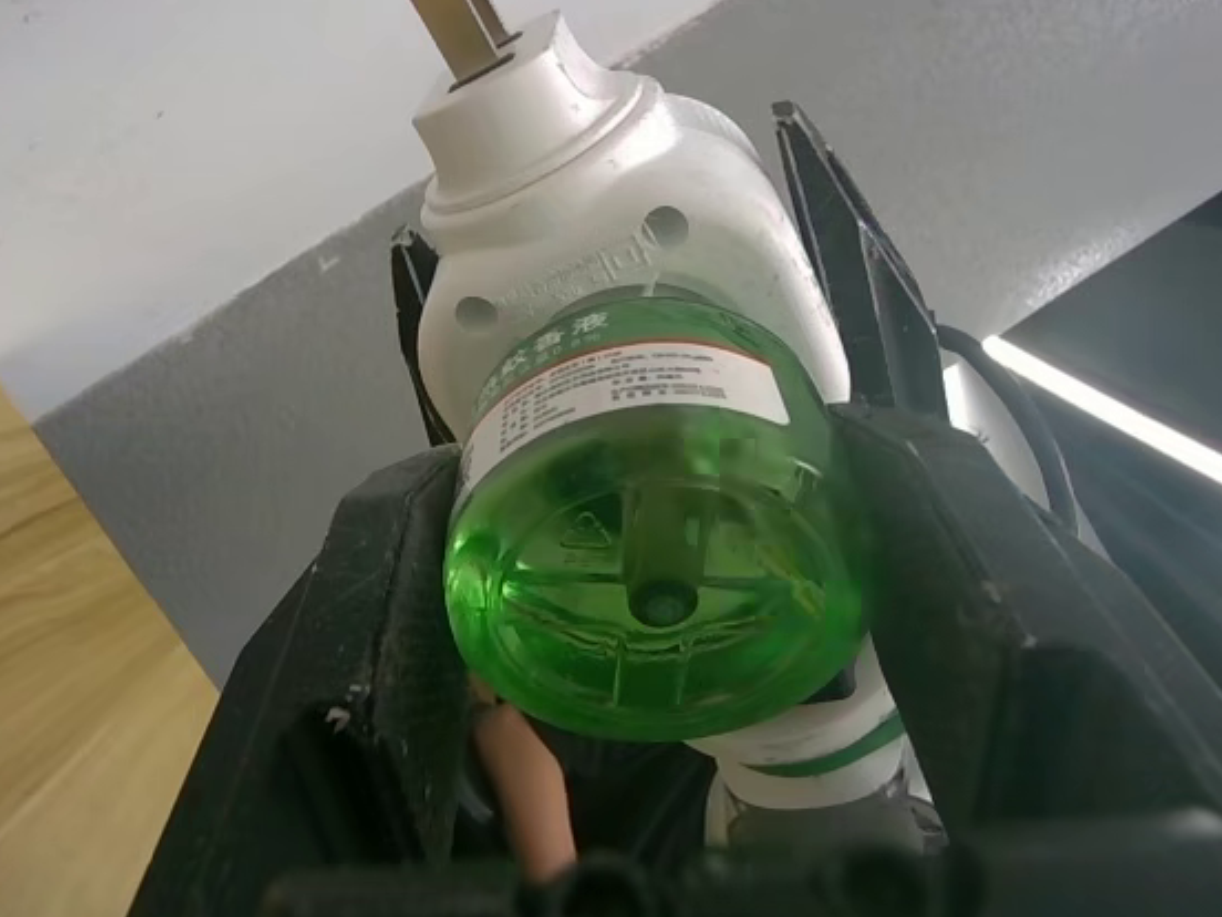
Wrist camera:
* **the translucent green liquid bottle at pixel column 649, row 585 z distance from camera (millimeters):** 85
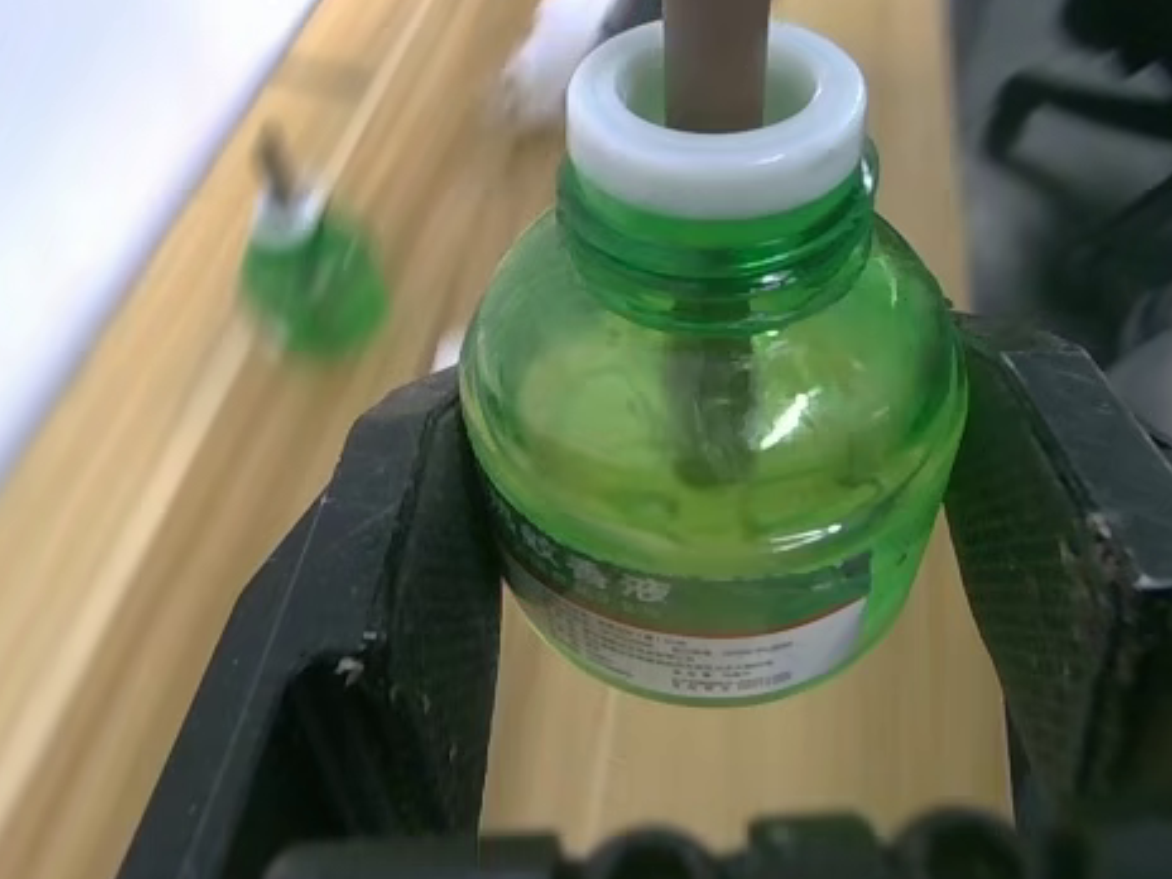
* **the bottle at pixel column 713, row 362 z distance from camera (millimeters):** 72
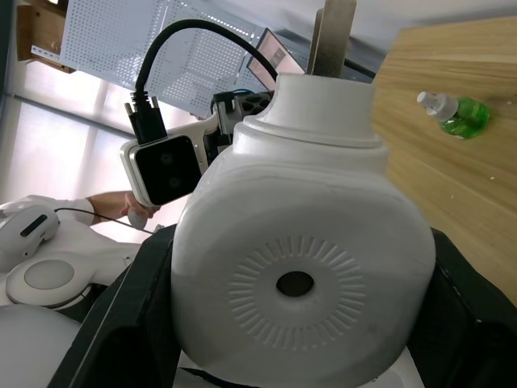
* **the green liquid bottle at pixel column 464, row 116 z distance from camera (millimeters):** 346
